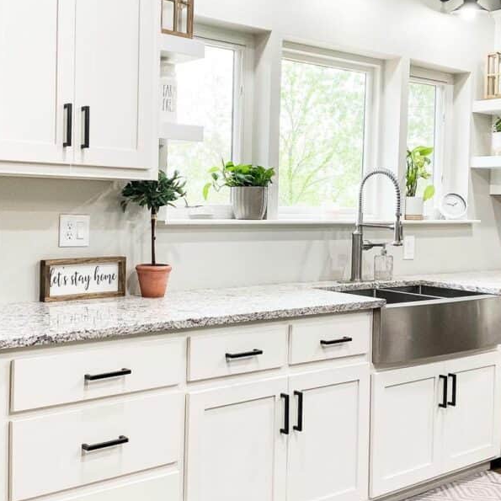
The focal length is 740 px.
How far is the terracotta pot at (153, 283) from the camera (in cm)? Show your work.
Endpoints: (135, 268), (171, 268)
Actual size ~ 13.2 cm
Size in pixels = 171 - 135 = 36 px
Distance from the camera = focal length * actual size / size in pixels = 740 * 13.2 / 36 = 271.3 cm
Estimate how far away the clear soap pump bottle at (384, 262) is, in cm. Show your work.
Endpoints: (384, 243), (384, 281)
Actual size ~ 17.8 cm
Size in pixels = 281 - 243 = 38 px
Distance from the camera = focal length * actual size / size in pixels = 740 * 17.8 / 38 = 346.6 cm
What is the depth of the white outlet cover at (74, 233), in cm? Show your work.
Endpoints: (74, 214), (74, 247)
Actual size ~ 11.9 cm
Size in pixels = 247 - 214 = 33 px
Distance from the camera = focal length * actual size / size in pixels = 740 * 11.9 / 33 = 266.8 cm
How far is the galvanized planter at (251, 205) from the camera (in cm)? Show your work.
Endpoints: (231, 203), (267, 203)
Actual size ~ 15.5 cm
Size in pixels = 267 - 231 = 36 px
Distance from the camera = focal length * actual size / size in pixels = 740 * 15.5 / 36 = 318.6 cm
